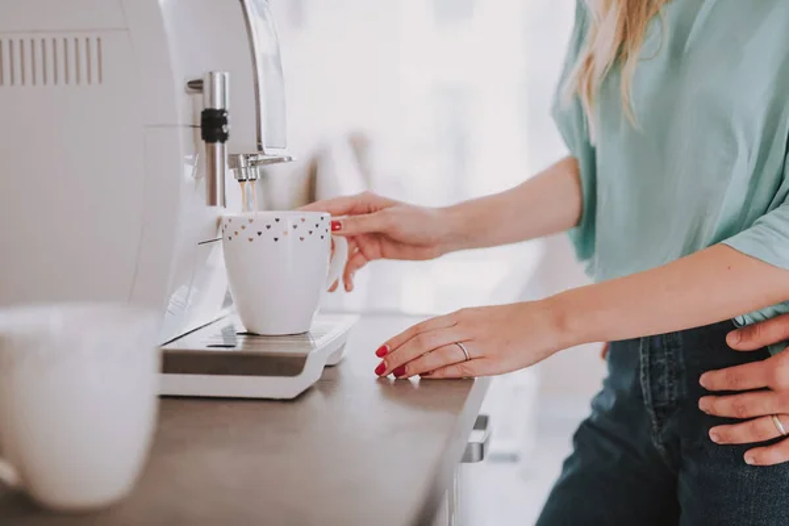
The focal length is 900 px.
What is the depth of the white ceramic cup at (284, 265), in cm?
89.4
